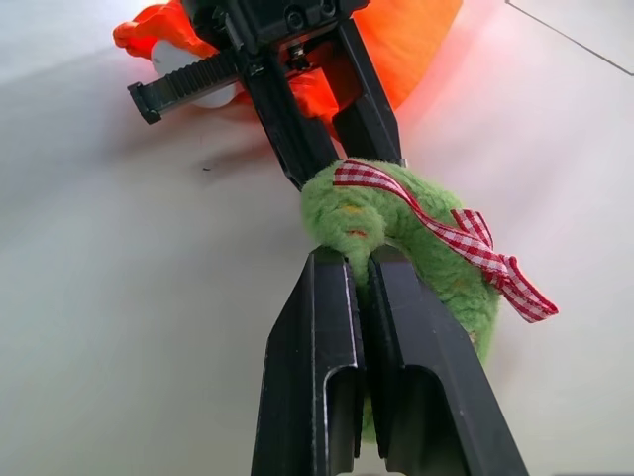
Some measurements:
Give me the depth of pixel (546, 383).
12 centimetres
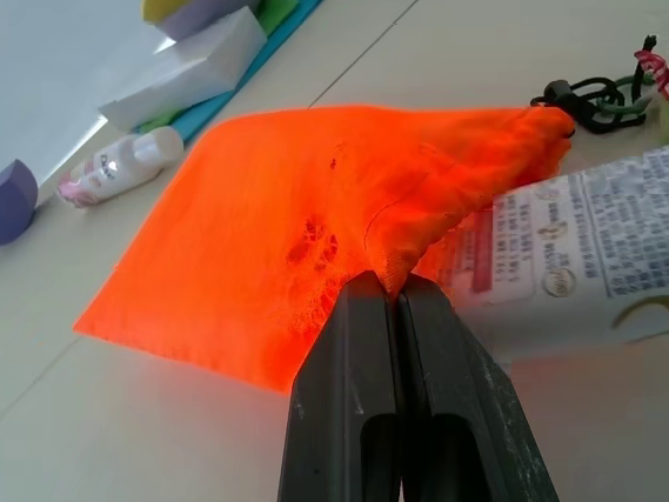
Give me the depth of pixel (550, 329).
10 centimetres
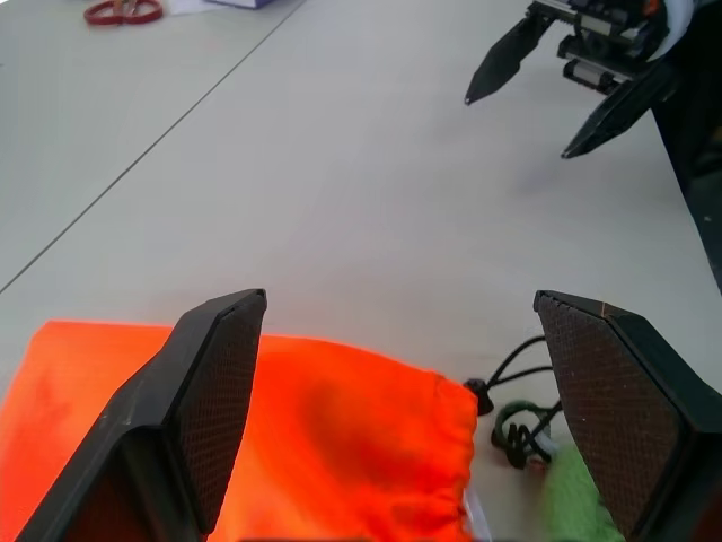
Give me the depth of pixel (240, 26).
49 centimetres
